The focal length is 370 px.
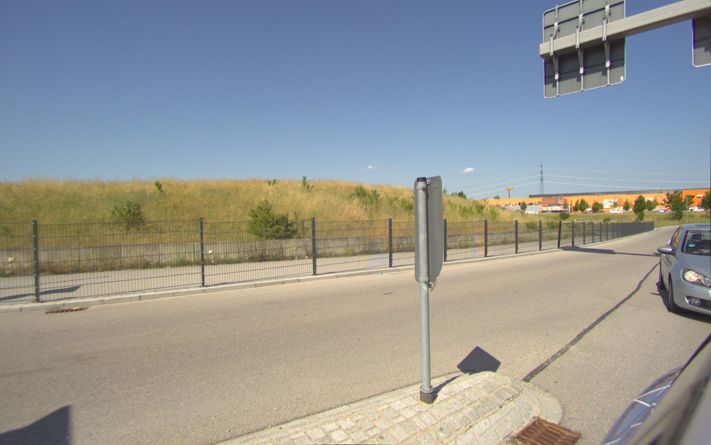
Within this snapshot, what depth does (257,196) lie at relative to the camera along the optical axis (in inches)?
838

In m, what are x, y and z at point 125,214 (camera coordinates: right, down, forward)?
(-8.98, -0.13, 14.68)

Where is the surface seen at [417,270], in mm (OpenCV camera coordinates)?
(1840, 1382, 10087)

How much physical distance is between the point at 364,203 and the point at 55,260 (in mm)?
17603

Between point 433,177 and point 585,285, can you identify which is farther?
point 585,285

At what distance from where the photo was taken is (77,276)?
9.35 metres

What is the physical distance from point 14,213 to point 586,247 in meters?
26.2

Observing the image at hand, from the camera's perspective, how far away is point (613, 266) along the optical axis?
11620 mm

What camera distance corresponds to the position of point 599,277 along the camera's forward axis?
9.55m

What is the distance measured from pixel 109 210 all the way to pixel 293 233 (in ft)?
28.7

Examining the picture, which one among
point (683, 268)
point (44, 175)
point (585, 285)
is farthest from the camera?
point (44, 175)

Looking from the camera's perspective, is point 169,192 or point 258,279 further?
point 169,192

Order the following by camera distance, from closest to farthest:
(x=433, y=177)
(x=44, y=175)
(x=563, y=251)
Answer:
(x=433, y=177) < (x=563, y=251) < (x=44, y=175)

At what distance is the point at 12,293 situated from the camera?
7.18 m

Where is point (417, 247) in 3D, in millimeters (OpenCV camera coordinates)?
(3260, 1384, 17895)

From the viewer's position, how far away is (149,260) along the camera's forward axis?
1121 cm

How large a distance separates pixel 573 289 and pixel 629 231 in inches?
1338

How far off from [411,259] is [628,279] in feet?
20.0

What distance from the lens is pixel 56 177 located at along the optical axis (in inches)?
753

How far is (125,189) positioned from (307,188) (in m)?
12.4

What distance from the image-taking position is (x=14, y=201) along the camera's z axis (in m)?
16.8

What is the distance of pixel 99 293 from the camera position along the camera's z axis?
7091 mm
